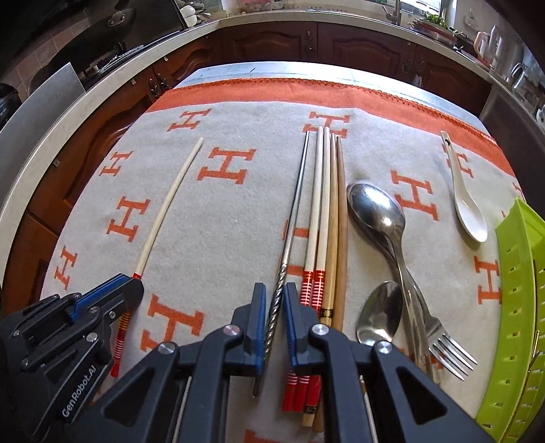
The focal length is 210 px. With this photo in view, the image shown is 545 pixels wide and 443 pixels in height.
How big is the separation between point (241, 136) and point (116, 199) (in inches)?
5.96

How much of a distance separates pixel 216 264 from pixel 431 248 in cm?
16.3

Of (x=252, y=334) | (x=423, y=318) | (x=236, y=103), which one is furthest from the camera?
(x=236, y=103)

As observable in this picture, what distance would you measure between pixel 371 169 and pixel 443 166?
102mm

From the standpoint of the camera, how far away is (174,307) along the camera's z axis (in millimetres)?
125

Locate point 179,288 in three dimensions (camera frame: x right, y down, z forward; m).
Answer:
(-0.065, 0.046, 0.132)

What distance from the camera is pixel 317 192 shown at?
6.25 inches

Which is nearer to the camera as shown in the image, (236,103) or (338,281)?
(338,281)

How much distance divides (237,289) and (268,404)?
3.08 inches

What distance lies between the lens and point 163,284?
0.134 m

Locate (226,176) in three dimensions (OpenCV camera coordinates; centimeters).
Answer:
(-4.0, -3.9, 17.8)

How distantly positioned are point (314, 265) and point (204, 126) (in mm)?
200

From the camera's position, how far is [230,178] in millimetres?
176

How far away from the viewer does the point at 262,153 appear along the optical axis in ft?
0.620

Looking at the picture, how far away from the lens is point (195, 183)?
0.584 ft

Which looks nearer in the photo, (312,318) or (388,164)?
(312,318)

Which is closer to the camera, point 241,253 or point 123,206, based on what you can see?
point 241,253

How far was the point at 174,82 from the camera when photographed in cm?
43.8

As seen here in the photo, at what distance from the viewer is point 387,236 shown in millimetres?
129

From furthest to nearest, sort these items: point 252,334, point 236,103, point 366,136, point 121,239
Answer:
point 236,103 > point 366,136 > point 121,239 > point 252,334

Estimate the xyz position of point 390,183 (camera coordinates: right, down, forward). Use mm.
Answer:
(103, -34, 161)

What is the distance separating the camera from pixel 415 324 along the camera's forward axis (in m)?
0.102

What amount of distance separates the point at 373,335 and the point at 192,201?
16.7 cm
